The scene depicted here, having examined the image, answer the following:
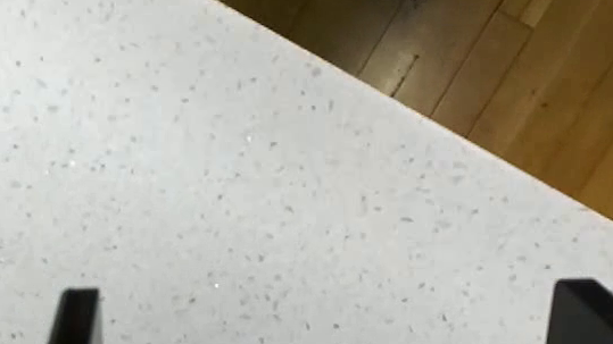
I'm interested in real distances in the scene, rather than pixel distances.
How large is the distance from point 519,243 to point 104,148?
0.177m

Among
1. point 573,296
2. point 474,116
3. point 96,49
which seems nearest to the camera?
point 573,296

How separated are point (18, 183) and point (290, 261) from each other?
0.400 ft

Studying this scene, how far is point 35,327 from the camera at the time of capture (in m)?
0.350

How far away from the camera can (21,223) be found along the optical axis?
1.137 feet

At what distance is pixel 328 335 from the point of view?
1.173ft

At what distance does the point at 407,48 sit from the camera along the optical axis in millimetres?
1222

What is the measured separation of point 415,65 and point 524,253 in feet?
2.903

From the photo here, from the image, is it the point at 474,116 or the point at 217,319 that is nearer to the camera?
the point at 217,319

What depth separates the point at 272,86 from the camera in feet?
1.146

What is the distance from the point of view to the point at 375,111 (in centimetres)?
35.3

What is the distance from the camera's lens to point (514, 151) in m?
1.237

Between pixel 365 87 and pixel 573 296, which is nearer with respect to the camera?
pixel 573 296

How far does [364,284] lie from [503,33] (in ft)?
3.067

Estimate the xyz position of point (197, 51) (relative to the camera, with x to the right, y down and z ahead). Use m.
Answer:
(-0.046, -0.050, 0.347)

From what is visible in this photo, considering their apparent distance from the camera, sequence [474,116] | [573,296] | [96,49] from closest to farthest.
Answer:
[573,296]
[96,49]
[474,116]

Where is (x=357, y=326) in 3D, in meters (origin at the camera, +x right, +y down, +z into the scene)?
(0.021, 0.066, 0.358)

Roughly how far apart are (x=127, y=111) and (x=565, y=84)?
99.1cm

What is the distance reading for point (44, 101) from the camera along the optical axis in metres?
0.344

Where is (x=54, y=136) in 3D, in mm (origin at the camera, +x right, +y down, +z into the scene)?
(-108, -16, 345)

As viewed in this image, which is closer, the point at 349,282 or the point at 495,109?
the point at 349,282

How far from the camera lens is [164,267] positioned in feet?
1.153

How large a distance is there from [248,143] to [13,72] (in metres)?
0.105
